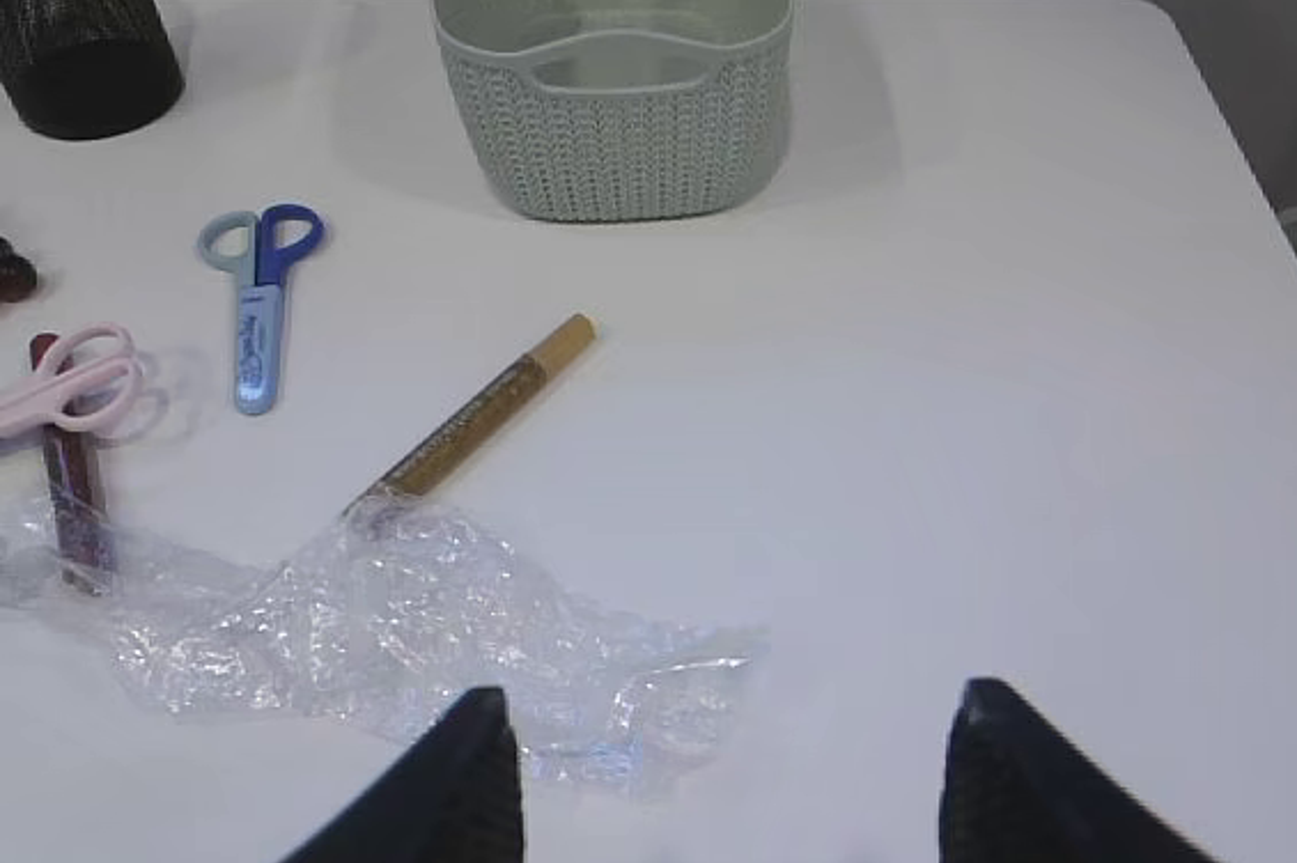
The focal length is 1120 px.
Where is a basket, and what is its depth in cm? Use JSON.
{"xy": [616, 90], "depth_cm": 45.8}
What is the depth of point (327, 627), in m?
0.387
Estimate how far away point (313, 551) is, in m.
0.404
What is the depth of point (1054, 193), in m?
0.543
